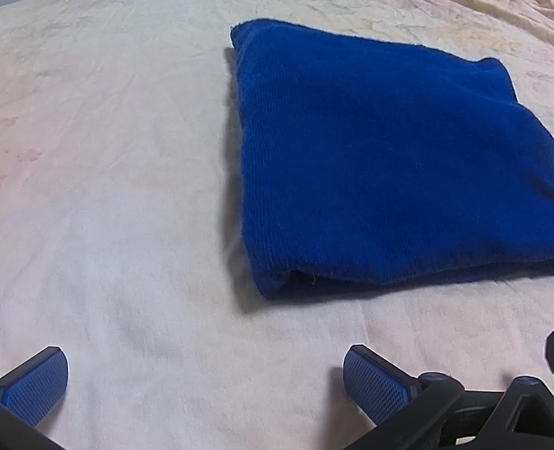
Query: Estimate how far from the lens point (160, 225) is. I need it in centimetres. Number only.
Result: 20.4
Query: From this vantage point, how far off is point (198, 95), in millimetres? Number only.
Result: 302
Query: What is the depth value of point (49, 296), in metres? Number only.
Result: 0.169
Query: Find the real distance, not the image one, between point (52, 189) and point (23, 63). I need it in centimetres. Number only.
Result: 24.4
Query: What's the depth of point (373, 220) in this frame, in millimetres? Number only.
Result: 178
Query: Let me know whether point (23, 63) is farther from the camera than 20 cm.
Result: yep
